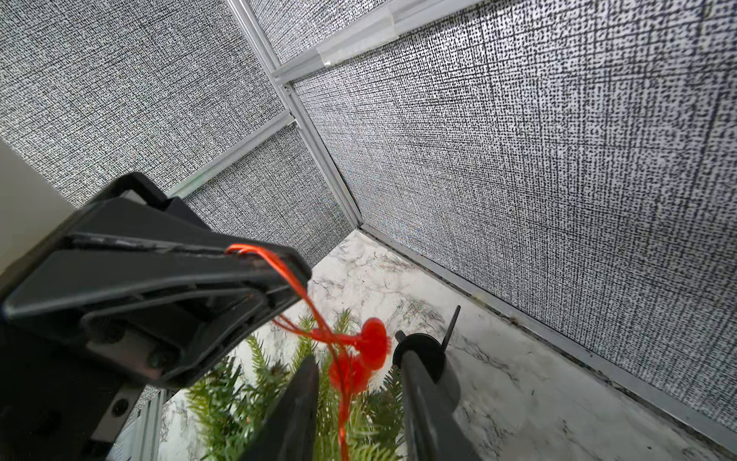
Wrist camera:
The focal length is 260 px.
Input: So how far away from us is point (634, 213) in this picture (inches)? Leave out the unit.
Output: 9.0
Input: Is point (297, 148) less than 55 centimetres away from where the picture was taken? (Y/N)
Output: N
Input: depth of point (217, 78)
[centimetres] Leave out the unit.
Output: 61.7
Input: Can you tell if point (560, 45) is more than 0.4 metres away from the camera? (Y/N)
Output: N
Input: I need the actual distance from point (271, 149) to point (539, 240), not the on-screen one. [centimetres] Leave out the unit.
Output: 65.6
